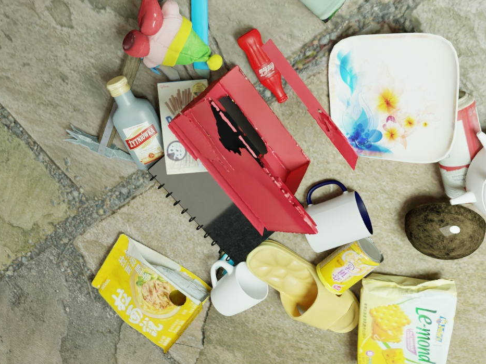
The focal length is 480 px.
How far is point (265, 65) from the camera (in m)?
0.720
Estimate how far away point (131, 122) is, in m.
0.780
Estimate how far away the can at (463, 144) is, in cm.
71.6
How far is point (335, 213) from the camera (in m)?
0.772
